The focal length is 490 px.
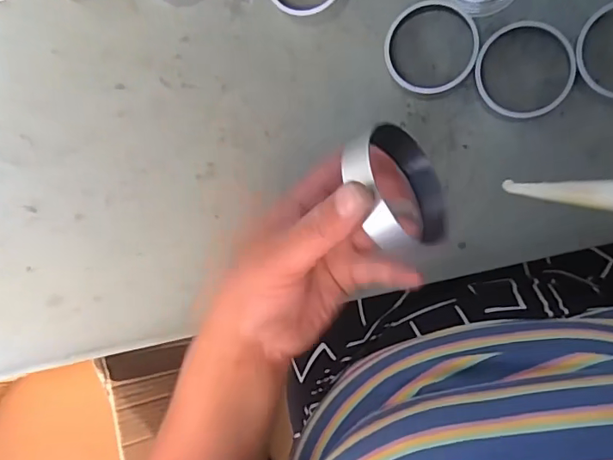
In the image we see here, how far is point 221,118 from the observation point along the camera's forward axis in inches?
16.50

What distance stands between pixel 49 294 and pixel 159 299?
10.8 centimetres

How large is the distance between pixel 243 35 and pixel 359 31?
9.7 centimetres

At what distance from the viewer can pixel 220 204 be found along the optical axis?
418 mm

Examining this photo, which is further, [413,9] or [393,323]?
[393,323]

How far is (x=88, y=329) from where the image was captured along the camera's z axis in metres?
0.45

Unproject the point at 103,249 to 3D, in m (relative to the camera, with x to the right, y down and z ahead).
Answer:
(-0.177, 0.018, 0.451)

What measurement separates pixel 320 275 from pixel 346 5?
0.23 metres

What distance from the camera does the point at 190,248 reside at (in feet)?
1.41

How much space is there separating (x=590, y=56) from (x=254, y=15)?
264mm

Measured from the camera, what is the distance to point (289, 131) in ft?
1.32

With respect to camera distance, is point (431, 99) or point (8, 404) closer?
point (431, 99)

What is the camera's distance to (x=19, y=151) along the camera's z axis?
46.7cm

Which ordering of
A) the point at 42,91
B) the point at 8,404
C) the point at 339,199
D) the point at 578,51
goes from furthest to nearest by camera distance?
1. the point at 8,404
2. the point at 42,91
3. the point at 578,51
4. the point at 339,199

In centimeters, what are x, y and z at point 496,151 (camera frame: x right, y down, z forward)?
(14.5, -5.9, 35.8)

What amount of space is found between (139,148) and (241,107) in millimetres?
99

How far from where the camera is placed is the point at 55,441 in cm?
102.2

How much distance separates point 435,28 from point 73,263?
0.37 meters

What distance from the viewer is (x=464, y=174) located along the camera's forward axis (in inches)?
14.45

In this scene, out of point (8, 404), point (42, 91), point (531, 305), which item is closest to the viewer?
point (531, 305)

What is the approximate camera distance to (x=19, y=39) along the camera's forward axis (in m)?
0.47

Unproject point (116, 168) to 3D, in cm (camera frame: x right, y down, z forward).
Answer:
(-16.5, -5.4, 44.9)

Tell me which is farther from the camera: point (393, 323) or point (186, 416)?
point (393, 323)
